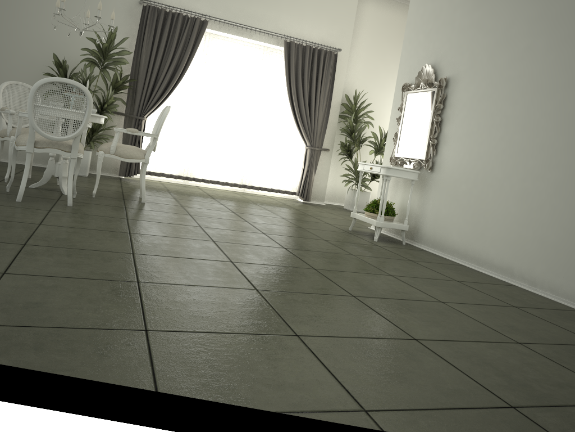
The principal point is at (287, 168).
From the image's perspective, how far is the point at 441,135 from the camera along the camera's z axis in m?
5.26

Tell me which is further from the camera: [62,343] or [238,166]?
[238,166]

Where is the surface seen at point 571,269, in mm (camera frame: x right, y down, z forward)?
(2070, 727, 3608)

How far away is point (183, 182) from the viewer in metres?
8.10

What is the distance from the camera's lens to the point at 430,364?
199 cm

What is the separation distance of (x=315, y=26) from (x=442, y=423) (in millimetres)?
7583

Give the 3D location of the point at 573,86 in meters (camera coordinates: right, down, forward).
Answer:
(2.20, -0.64, 3.82)

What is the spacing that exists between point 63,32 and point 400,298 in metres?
6.32

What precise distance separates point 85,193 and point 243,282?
312 cm

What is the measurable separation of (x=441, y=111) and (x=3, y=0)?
603cm

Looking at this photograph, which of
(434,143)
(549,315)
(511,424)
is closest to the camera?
(511,424)

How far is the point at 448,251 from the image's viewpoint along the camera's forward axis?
4879 millimetres

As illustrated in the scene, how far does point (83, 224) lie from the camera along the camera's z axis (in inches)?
142

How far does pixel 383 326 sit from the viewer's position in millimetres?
2376

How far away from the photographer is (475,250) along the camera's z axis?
4.54 m

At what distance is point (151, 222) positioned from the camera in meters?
4.14

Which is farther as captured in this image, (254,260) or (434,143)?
(434,143)

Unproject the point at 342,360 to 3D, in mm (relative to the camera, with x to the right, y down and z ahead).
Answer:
(208, 724, 1880)

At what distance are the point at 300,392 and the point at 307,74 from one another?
7020mm

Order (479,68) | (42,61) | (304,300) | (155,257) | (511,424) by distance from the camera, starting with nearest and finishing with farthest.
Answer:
(511,424) < (304,300) < (155,257) < (479,68) < (42,61)

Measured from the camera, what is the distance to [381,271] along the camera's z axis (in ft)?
12.1

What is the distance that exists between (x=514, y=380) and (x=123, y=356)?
4.89ft

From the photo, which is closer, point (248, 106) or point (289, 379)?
point (289, 379)
